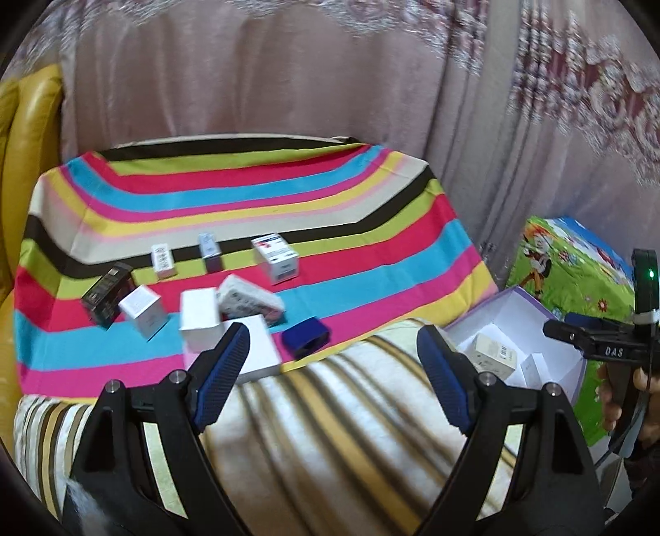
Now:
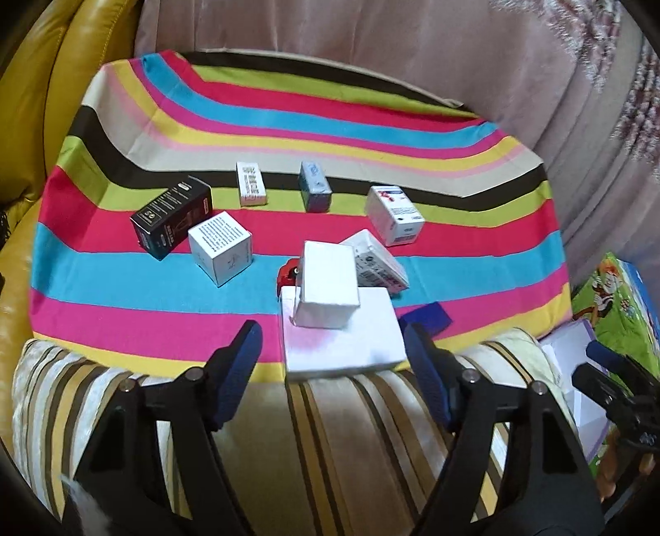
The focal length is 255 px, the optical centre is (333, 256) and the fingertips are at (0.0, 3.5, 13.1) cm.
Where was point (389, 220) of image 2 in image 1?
[267, 263]
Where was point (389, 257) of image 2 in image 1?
[258, 291]
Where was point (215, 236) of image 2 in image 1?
[136, 302]
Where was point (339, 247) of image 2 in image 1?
[205, 290]
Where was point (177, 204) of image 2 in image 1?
[111, 285]
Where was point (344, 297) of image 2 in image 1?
[206, 322]
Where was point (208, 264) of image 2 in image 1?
[135, 324]
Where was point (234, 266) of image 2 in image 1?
[153, 324]
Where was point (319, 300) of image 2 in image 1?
[188, 327]
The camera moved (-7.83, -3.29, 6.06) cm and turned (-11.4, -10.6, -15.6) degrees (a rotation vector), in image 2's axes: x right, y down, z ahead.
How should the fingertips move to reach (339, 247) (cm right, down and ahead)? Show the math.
Match in image 1: (205, 290)
Lens distortion: too large to triangulate
Depth by eye ≈ 16.1 cm
Right of the camera = (x - centre x) · depth / focal length = (339 - 333) · 16.1 / 255 = 0.4 cm
Down from the camera = (y - centre y) · depth / focal length = (247 - 256) · 16.1 / 255 = -0.6 cm
From the fingertips = (right, down, depth) - fingertips = (0.4, -0.6, 16.1) - (0.0, 3.5, 13.1) = (0.4, -4.1, 3.0) cm
Between the fingers? no
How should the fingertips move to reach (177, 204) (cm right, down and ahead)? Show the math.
Match in image 1: (111, 285)
Lens distortion: too large to triangulate
Depth by eye ≈ 20.3 cm
Right of the camera ≈ -14.6 cm
Down from the camera ≈ -4.9 cm
From the fingertips = (right, down, depth) - fingertips = (-14.6, -4.9, 20.3) - (0.0, 3.5, 13.1) = (-14.6, -8.4, 7.2) cm
Between the fingers? no
